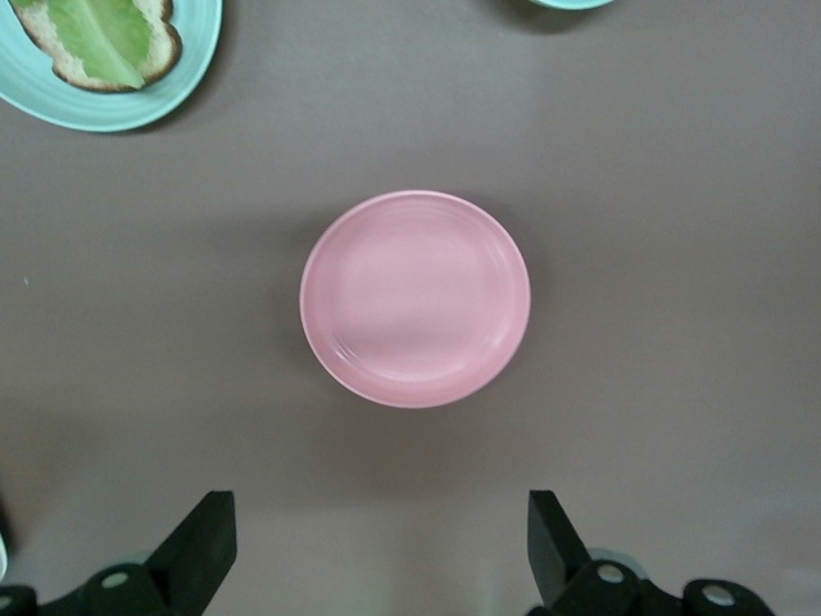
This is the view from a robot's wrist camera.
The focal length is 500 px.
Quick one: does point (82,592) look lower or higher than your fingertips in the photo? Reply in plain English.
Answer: In the photo, point (82,592) appears lower than the fingertips.
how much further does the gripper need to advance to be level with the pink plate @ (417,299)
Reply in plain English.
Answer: I'd say 290 mm.
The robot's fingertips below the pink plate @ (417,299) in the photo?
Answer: Yes.
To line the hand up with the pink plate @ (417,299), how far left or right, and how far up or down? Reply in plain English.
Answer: 12 mm to the right and 50 mm up should do it.
